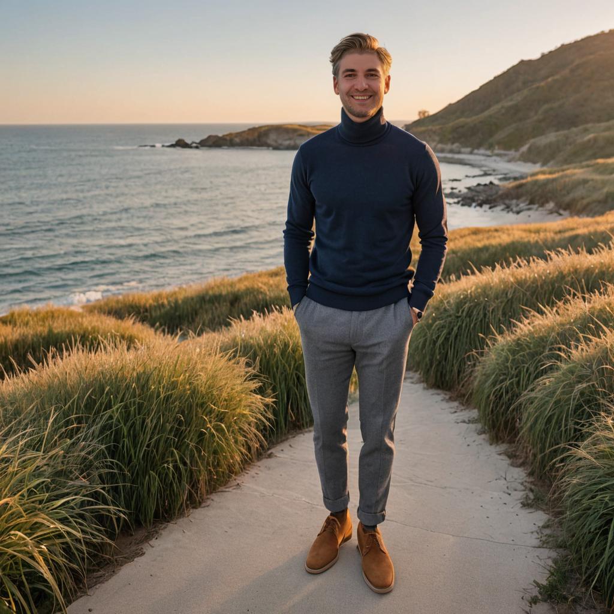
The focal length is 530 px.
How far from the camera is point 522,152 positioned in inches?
2574

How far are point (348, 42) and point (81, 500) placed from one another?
284 cm

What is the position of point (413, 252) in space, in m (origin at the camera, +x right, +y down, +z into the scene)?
(3.31, -1.70, 16.41)

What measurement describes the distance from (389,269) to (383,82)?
93 centimetres

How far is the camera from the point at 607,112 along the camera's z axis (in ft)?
244

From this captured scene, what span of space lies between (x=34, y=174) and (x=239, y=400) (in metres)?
78.3

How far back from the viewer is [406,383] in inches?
241

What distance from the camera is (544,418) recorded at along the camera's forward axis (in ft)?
11.9

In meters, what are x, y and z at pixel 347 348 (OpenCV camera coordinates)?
(0.22, 0.22, 2.81)

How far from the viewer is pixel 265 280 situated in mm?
13758

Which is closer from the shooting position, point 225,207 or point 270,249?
point 270,249

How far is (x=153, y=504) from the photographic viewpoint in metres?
3.35

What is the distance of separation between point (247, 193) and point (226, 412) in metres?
53.4

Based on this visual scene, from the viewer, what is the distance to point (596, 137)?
47094 millimetres

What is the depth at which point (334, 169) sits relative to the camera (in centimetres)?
266

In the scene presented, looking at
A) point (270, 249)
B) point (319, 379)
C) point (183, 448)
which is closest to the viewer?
point (319, 379)

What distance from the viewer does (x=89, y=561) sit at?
298cm

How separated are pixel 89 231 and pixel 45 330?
27.6 m

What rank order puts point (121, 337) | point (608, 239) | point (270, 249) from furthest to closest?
point (270, 249) > point (608, 239) > point (121, 337)

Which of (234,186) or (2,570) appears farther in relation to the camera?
(234,186)

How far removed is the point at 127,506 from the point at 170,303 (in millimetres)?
9806

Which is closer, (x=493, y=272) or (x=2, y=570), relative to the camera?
(x=2, y=570)

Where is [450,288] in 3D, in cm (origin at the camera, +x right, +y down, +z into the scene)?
(187, -25, 687)
